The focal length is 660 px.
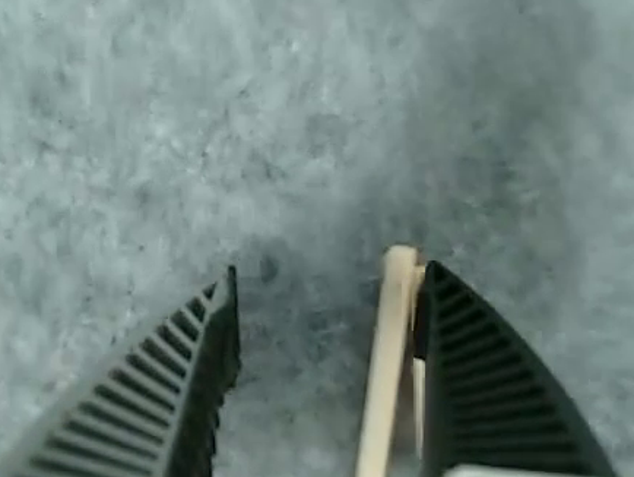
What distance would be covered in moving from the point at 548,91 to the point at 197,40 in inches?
2.81

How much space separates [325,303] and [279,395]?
0.82 inches

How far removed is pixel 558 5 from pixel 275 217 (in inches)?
2.82

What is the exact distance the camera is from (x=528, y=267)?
0.141m

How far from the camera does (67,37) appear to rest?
11.4 cm

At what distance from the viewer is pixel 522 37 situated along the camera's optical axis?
13.3cm

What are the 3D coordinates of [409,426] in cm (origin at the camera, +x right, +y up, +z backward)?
(2.0, -4.0, -14.2)

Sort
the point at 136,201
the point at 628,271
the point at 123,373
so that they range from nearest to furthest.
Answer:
the point at 123,373
the point at 136,201
the point at 628,271

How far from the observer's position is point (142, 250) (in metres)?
0.123

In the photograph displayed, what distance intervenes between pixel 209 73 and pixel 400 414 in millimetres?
80

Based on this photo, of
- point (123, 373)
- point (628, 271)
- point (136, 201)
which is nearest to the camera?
point (123, 373)

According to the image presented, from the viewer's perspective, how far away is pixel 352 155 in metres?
0.129

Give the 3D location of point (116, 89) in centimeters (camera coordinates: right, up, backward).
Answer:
(-3.6, 2.7, -11.7)

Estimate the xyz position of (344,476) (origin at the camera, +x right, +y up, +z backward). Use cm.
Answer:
(0.6, -5.0, -14.1)

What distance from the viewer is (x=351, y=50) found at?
12.6cm

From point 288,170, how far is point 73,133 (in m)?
0.040

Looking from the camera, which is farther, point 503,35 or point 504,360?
point 503,35

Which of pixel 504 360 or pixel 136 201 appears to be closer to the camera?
pixel 504 360

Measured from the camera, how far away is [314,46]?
0.124 m

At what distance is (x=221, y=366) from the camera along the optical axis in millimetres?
114

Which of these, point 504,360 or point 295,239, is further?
point 295,239

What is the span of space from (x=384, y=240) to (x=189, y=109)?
0.046 m

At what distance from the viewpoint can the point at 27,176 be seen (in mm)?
117
